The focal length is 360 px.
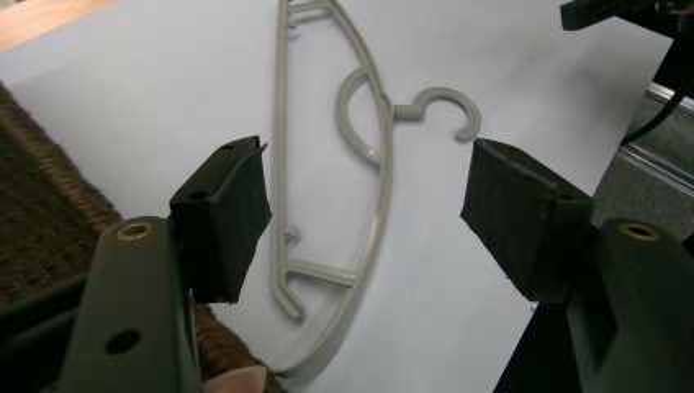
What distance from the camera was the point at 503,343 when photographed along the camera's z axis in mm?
227

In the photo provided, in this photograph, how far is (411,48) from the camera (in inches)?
14.67

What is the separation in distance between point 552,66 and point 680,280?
391 mm

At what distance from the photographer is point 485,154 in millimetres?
103

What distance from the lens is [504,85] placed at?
35.5 cm

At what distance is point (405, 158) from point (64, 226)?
256mm

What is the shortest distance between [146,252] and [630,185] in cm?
134.6

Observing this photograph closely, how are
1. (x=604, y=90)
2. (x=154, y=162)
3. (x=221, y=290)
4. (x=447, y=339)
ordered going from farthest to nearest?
(x=604, y=90)
(x=154, y=162)
(x=447, y=339)
(x=221, y=290)

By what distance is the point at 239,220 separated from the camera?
0.09 meters

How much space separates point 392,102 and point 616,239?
0.27 meters

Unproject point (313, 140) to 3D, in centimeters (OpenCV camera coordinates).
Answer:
(-2.7, -4.7, 29.9)

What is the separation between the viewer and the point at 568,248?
0.259ft

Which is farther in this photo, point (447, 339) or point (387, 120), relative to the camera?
point (387, 120)

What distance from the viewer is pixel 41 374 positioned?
6.4cm

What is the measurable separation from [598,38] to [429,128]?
0.27 metres

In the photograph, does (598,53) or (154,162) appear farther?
(598,53)

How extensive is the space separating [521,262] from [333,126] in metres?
0.24

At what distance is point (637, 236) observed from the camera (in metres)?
0.07

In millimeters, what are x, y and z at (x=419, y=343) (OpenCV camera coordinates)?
(47, 93, 223)

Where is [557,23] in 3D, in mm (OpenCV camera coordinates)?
(255, -207, 422)

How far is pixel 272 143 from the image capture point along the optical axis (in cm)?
29.4

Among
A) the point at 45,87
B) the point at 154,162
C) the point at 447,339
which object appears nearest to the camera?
the point at 447,339

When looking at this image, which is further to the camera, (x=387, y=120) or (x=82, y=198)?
(x=387, y=120)
